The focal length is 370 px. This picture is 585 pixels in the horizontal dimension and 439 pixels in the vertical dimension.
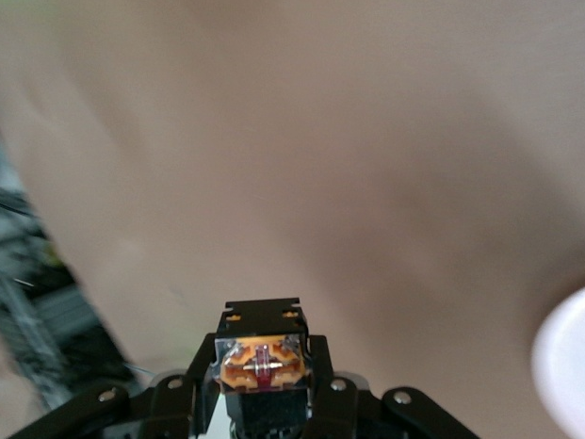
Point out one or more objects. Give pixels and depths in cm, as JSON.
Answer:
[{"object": "pink plate", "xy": [569, 373], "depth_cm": 29.7}, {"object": "orange switch", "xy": [260, 364], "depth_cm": 13.4}, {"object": "table", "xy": [319, 167], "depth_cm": 37.6}]

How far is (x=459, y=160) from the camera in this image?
0.307 meters

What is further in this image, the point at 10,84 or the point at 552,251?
the point at 10,84

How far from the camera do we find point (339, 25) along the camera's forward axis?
1.081ft

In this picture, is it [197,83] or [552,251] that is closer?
[552,251]

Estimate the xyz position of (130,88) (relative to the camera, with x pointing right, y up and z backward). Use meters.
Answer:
(-0.220, 0.179, -0.494)

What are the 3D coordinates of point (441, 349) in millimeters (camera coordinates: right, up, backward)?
(147, -128, -357)

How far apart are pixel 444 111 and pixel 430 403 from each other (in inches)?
10.18

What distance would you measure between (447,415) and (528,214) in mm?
246

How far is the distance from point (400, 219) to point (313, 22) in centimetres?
20.3

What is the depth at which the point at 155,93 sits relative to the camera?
47.2cm

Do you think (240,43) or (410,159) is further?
(240,43)

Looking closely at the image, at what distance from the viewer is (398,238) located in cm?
35.1

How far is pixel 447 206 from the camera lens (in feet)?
1.051

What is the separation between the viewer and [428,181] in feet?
1.061

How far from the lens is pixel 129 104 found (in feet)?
1.650

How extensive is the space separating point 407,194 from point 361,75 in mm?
116

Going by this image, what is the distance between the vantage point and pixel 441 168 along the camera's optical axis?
31.5 centimetres
